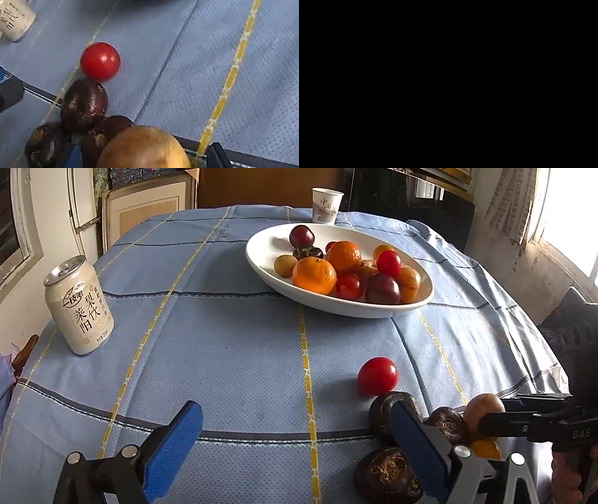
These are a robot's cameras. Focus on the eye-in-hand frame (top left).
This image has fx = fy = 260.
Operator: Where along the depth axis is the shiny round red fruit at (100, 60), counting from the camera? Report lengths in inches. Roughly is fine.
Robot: It's 8 in away.
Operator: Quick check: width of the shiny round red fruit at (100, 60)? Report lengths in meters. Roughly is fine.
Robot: That'd be about 0.03 m.
